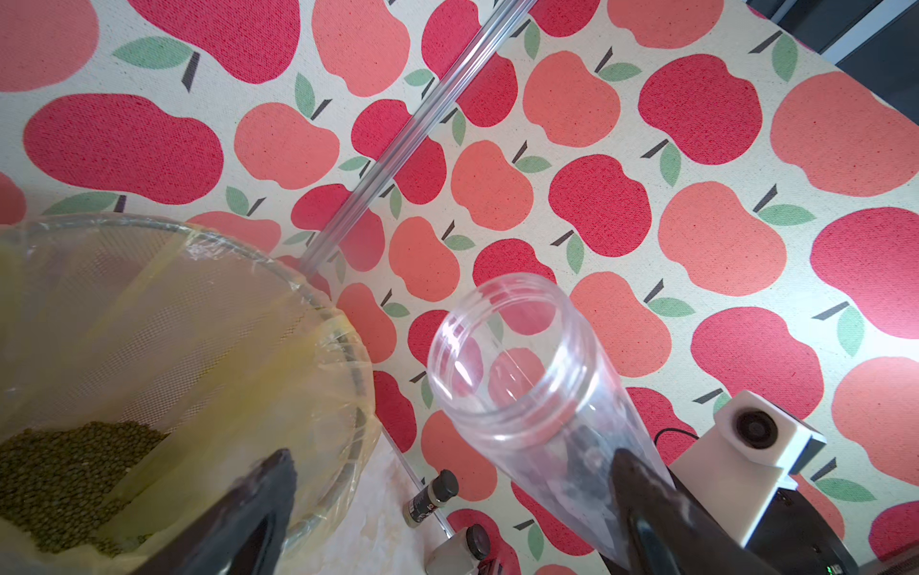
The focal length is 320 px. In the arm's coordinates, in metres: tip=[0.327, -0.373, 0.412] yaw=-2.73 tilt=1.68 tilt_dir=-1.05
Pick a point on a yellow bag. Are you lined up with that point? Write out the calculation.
Yellow bag: pixel (161, 328)
Spot straight below the gripper: (453, 463)
Error right in the picture ≈ -0.156 m
Error up in the picture ≈ 0.184 m
Picture right, in the arm's axes = (cos(yaw), sin(yaw)) = (cos(-2.73), sin(-2.73)) = (-0.916, -0.400)
Picture up, in the arm's axes = (-sin(yaw), cos(yaw)) = (0.400, -0.916)
Move = error right × picture right + error up × picture up = -0.156 × (-0.916, -0.400) + 0.184 × (0.400, -0.916) = (0.216, -0.106) m
Goal = tip + move = (0.327, -0.373) + (0.216, -0.106) = (0.543, -0.479) m
Length of the move = √(0.216² + (-0.106)²) = 0.241 m
Lined up (within 0.02 m)? 0.241 ≥ 0.02, so no
